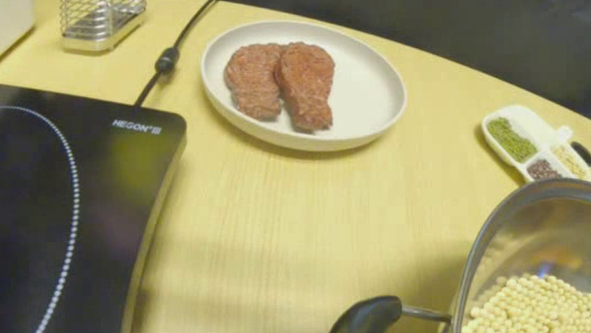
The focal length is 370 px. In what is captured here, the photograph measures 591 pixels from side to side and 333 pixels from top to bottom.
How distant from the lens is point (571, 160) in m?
0.402

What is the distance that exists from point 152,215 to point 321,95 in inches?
8.59

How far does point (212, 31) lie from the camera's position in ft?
1.436

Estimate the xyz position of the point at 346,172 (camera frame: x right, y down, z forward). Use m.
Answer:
(0.046, 0.006, 0.320)

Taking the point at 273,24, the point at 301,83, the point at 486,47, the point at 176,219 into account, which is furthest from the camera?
the point at 486,47

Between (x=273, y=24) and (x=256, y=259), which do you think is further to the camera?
(x=273, y=24)

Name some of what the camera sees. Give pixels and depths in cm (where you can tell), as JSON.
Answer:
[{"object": "cable", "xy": [171, 56]}, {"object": "wire rack", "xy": [106, 0]}, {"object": "white plate", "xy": [372, 100], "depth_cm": 38.9}, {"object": "black induction cooktop", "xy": [25, 225]}]

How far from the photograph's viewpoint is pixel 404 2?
507mm

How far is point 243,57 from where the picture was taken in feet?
1.226

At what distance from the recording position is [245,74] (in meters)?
0.359

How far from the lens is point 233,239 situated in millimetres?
254

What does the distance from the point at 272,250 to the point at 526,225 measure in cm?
17.5

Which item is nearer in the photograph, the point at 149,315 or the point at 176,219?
the point at 149,315

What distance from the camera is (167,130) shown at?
0.245m

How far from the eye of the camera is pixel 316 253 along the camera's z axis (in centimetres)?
25.8

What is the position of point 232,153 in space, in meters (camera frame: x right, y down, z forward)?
(-0.056, -0.013, 0.310)

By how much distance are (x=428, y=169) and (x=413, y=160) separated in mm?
18

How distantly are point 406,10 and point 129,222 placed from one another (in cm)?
53.1
